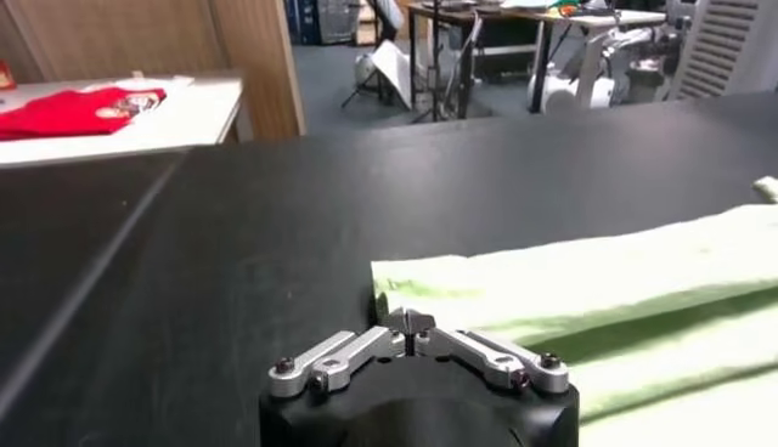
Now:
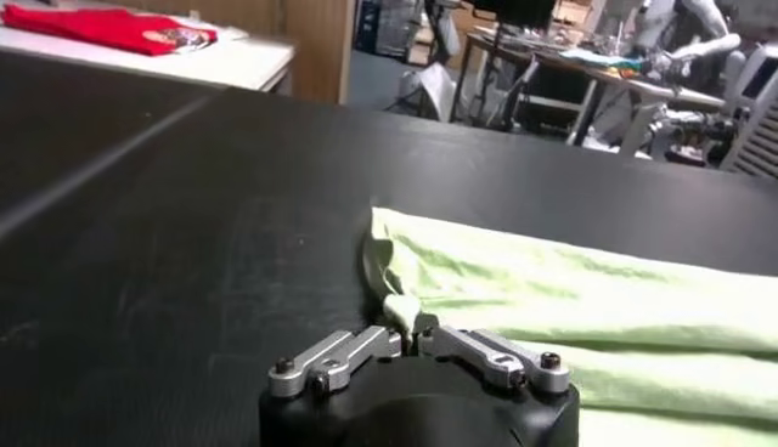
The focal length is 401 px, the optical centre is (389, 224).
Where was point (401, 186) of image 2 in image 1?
[370, 209]
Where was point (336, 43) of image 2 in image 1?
[277, 58]
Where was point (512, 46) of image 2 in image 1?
[452, 8]
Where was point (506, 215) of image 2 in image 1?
[467, 212]
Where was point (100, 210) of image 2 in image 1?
[111, 314]
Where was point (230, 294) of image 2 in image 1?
[242, 362]
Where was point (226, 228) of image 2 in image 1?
[224, 300]
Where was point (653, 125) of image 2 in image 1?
[606, 52]
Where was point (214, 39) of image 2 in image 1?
[163, 96]
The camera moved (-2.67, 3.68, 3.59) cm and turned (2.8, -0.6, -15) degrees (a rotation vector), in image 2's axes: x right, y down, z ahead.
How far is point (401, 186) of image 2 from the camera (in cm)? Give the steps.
Same point in image 1: (370, 209)
Lens distortion: small
Corrected for the turn = (370, 209) rotated by (-2.8, 0.6, 15) degrees = (376, 225)
Disparity in y = 225 − 186 = 39 px
Pixels from centre = 225 − 224 = 1 px
Depth = (focal length × move down − pixels from centre × move ahead) / disparity = (401 × 3.68 − 1 × 3.59) / 39 = (1475.68 − 3.59) / 39 = 1472.09 / 39 = 37.7 cm
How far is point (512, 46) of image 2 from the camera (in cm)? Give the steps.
Same point in image 1: (452, 8)
Lens distortion: small
Corrected for the turn = (452, 8) rotated by (-2.8, 0.6, 15) degrees = (505, 55)
Disparity in y = 55 − 46 = 9 px, too small to triangulate
Depth by eye ≈ 234.1 cm
